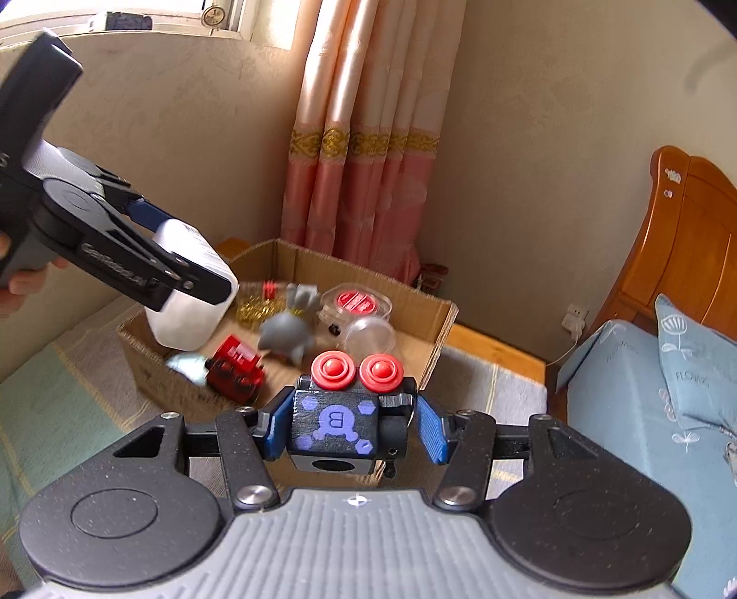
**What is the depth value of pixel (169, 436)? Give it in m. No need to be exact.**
0.07 metres.

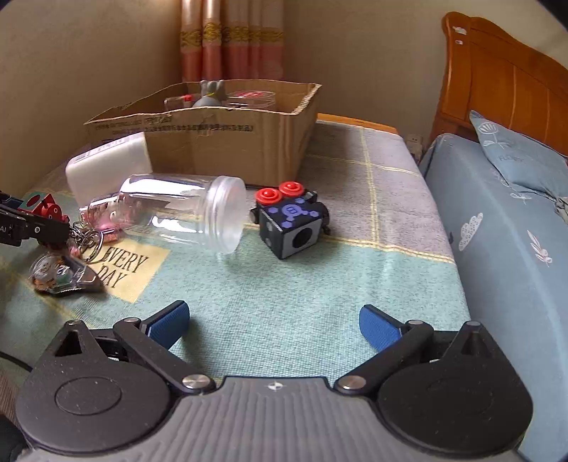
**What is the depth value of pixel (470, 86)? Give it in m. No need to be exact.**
0.73 metres.

